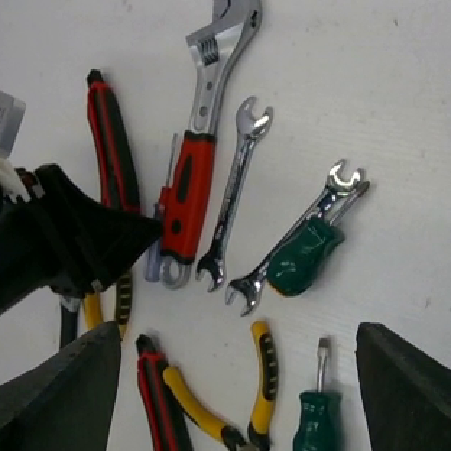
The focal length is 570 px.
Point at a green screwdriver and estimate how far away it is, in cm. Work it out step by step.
Pixel: (317, 441)
Edges: (301, 409), (337, 409)
Size in the image = 337 - 301 = 36 px
Physical size: about 2.5 cm
Distance = focal length * physical size / size in the image = 570 * 2.5 / 36 = 39.6 cm
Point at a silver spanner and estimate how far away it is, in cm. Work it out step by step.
Pixel: (253, 127)
Edges: (208, 272), (254, 117)
Size in the image = sqrt((254 - 208)^2 + (272 - 117)^2) = 162 px
Physical size: about 12.9 cm
Distance = focal length * physical size / size in the image = 570 * 12.9 / 162 = 45.4 cm
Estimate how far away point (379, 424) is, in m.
0.12
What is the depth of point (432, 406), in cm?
8.9
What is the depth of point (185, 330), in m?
0.48
